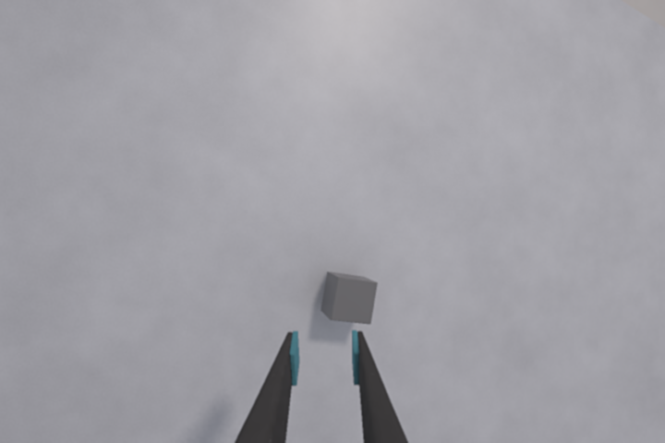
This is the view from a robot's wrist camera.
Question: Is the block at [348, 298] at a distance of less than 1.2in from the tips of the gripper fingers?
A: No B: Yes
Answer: A

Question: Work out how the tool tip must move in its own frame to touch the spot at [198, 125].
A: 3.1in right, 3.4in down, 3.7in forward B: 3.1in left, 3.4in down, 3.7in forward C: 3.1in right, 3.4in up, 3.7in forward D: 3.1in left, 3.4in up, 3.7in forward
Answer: D

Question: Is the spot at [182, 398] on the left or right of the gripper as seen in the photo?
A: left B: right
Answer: A

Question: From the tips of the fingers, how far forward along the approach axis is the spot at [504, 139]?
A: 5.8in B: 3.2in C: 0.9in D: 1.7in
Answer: A

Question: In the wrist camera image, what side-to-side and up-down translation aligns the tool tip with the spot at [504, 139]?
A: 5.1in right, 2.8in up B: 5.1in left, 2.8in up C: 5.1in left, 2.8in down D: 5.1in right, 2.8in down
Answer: A

